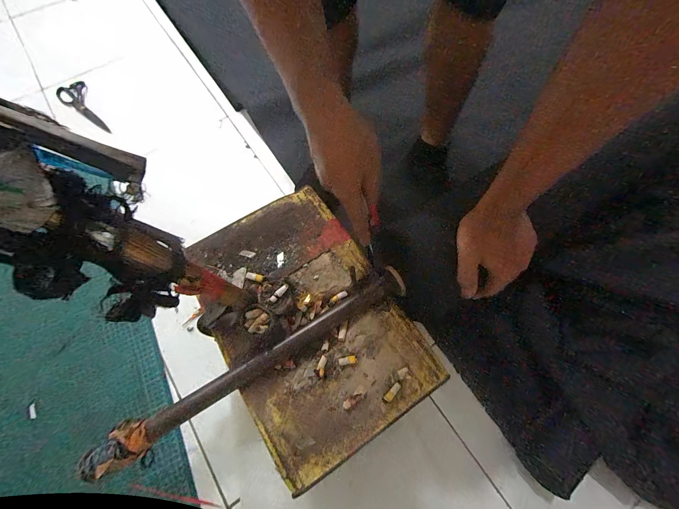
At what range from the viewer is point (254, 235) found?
43.3 cm

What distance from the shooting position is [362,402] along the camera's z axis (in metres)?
0.35

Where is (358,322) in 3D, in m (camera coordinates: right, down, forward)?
(0.025, 0.090, 0.388)

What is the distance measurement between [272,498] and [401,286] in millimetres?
426

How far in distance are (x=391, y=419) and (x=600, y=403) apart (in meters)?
0.48

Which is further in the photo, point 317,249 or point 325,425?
point 317,249

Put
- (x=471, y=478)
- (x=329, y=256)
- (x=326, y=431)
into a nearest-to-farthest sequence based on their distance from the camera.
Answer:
(x=326, y=431) → (x=329, y=256) → (x=471, y=478)

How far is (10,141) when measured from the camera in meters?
0.12

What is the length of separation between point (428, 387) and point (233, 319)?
0.26 m

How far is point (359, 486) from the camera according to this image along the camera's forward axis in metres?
0.52

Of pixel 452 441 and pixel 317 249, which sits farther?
pixel 452 441

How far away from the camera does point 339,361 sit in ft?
1.22

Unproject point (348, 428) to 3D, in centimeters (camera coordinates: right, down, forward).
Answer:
(1.1, 20.4, 34.5)

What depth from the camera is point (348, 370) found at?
0.37m

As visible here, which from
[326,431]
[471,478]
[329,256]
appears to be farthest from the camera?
[471,478]

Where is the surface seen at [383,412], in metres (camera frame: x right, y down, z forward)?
(0.052, 0.188, 0.351)

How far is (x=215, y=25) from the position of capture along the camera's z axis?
0.84 m

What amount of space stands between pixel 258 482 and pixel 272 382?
277 millimetres

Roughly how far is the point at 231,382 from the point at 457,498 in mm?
453

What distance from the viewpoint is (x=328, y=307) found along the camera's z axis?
1.324 ft

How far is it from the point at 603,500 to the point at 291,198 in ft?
2.39

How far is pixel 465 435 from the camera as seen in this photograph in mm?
538

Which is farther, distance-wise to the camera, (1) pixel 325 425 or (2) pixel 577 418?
(2) pixel 577 418
